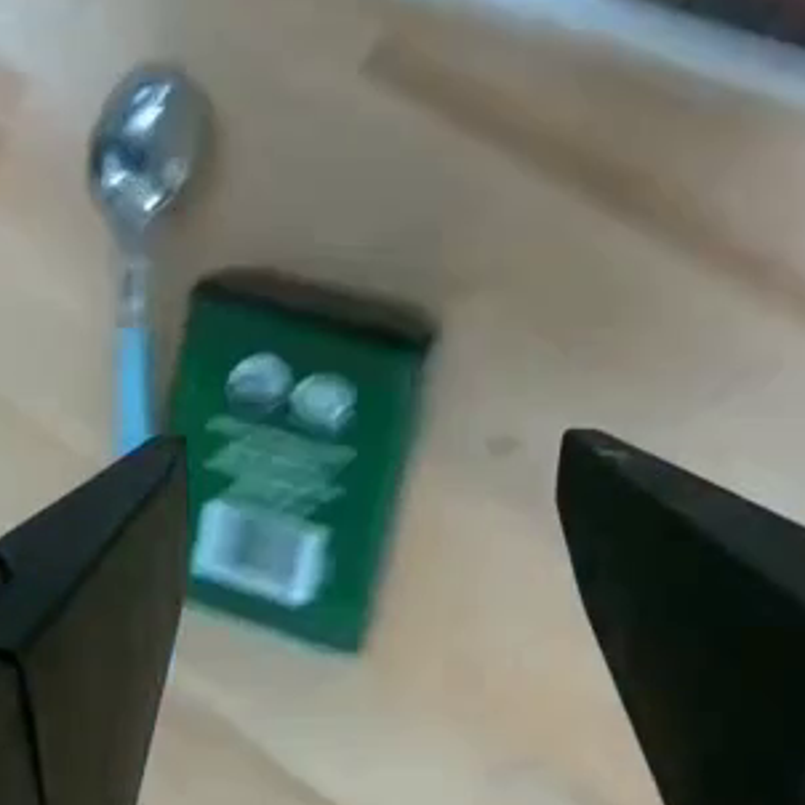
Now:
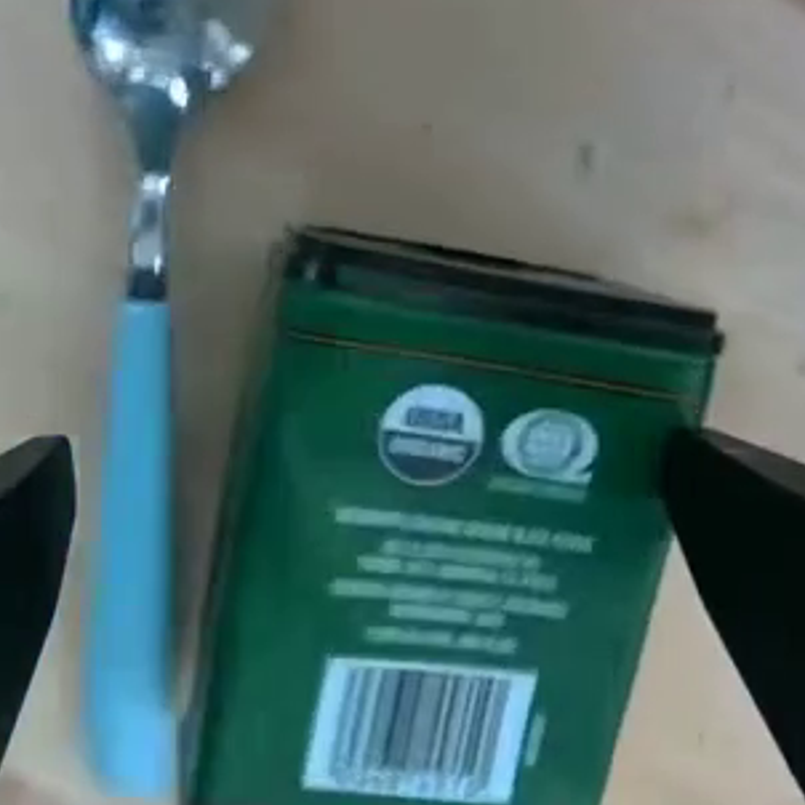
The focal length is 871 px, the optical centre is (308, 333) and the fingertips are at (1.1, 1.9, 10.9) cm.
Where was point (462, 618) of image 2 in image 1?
[281, 489]
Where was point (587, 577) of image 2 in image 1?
[353, 474]
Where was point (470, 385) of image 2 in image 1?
[283, 357]
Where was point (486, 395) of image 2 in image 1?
[292, 363]
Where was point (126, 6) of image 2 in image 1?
[121, 154]
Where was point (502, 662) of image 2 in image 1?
[305, 519]
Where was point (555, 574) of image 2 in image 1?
[335, 470]
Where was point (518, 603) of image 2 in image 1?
[314, 485]
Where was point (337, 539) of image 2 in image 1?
[206, 438]
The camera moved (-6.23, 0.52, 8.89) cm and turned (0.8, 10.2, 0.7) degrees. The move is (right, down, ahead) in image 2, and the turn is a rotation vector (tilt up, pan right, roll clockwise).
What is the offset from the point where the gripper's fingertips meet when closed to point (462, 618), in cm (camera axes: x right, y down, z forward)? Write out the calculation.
Same point in image 1: (281, 489)
Lens distortion: small
Corrected for the turn = (281, 489) rotated by (-0.8, -10.2, -0.7) degrees = (125, 506)
Disparity in x = 125 − 462 = -337 px
Pixels from centre = 125 − 308 = -183 px
Depth = (focal length × move right − pixels from centre × move ahead) ÷ disparity = (871 × (-6.23) − (-183) × 8.89) ÷ (-337) = (-5426.33 − (-1626.87)) ÷ (-337) = -3799.46 ÷ (-337) = 11.3 cm
Right of the camera = (x − centre x) × depth ÷ focal length = (462 − 308) × 11.3 ÷ 871 = 2.0 cm
Down from the camera = (y − centre y) × depth ÷ focal length = (618 − 333) × 11.3 ÷ 871 = 3.7 cm
From the fingertips = (right, down, depth) − fingertips = (2.0, 3.7, 11.3) − (1.1, 1.9, 10.9) = (0.9, 1.8, 0.4) cm
Would closing now pinch that exact spot? no
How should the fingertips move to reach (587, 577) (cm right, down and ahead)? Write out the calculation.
Same point in image 1: (353, 474)
Lens distortion: small
Corrected for the turn = (353, 474) rotated by (-0.8, -10.2, -0.7) degrees = (199, 488)
Disparity in x = 199 − 587 = -388 px
Pixels from centre = 199 − 308 = -109 px
Depth = (focal length × move right − pixels from centre × move ahead) ÷ disparity = (871 × (-6.23) − (-109) × 8.89) ÷ (-388) = (-5426.33 − (-969.01)) ÷ (-388) = -4457.32 ÷ (-388) = 11.5 cm
Right of the camera = (x − centre x) × depth ÷ focal length = (587 − 308) × 11.5 ÷ 871 = 3.7 cm
Down from the camera = (y − centre y) × depth ÷ focal length = (577 − 333) × 11.5 ÷ 871 = 3.2 cm
From the fingertips = (right, down, depth) − fingertips = (3.7, 3.2, 11.5) − (1.1, 1.9, 10.9) = (2.6, 1.3, 0.6) cm
Would closing now pinch that exact spot? maybe
